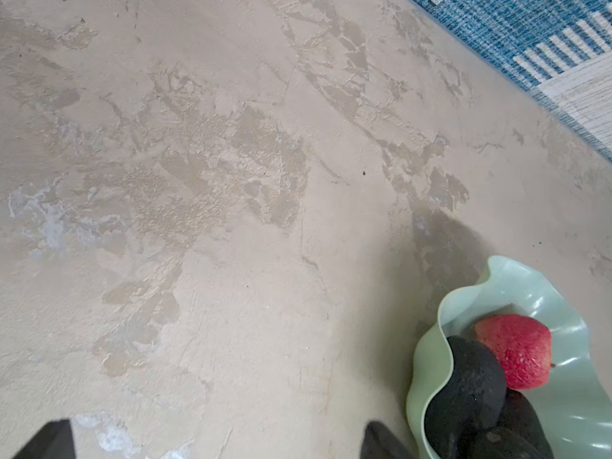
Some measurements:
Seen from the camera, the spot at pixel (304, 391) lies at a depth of 0.288 m.
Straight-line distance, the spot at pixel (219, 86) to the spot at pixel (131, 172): 0.099 m.
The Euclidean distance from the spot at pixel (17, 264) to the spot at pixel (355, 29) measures 0.362 m.
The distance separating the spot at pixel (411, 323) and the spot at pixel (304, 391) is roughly 0.128 m.
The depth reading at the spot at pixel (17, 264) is 0.183 m.
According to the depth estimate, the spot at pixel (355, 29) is 0.405 m from the camera.
